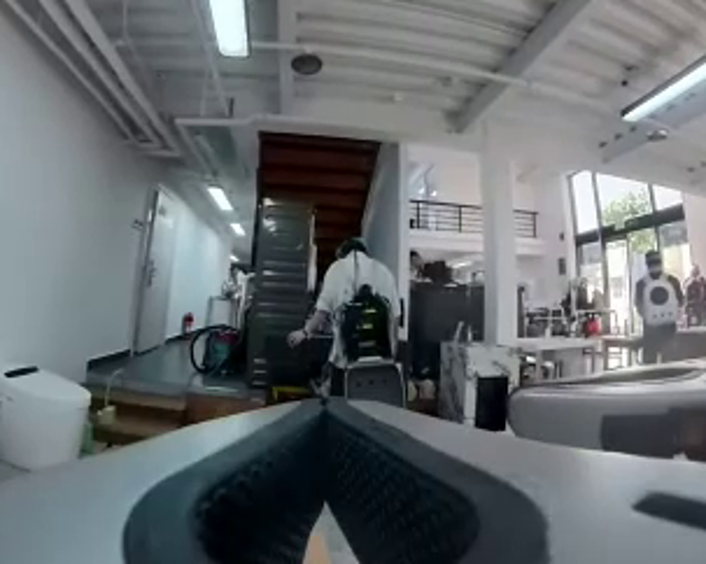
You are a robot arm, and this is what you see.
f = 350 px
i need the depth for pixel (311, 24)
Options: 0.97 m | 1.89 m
1.89 m
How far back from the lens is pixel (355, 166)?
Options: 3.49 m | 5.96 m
3.49 m
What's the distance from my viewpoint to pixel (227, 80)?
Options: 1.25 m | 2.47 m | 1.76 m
2.47 m
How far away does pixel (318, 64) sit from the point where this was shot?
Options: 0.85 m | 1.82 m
1.82 m
